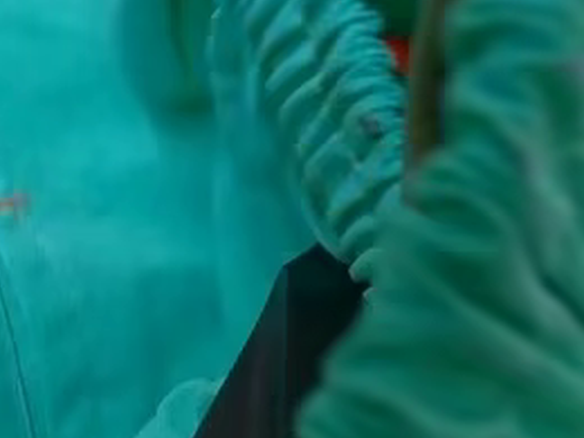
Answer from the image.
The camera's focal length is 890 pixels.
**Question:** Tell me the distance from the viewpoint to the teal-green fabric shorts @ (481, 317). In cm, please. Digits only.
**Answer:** 6.6

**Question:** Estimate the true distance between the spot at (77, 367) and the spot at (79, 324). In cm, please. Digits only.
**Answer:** 0.7

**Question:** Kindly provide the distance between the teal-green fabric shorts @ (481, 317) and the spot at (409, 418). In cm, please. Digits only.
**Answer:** 1.0

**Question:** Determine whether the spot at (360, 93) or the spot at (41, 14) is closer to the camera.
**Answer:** spot at (360, 93)

